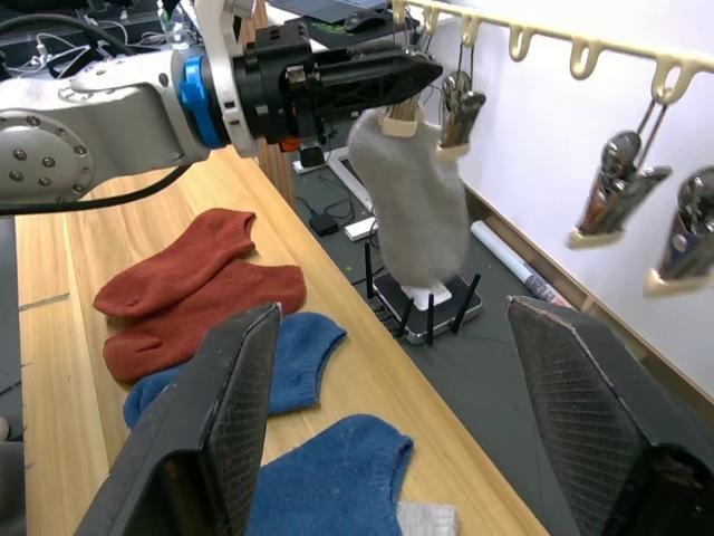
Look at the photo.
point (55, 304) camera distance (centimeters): 44
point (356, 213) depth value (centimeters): 146
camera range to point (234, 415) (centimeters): 7
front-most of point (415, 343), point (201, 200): point (201, 200)
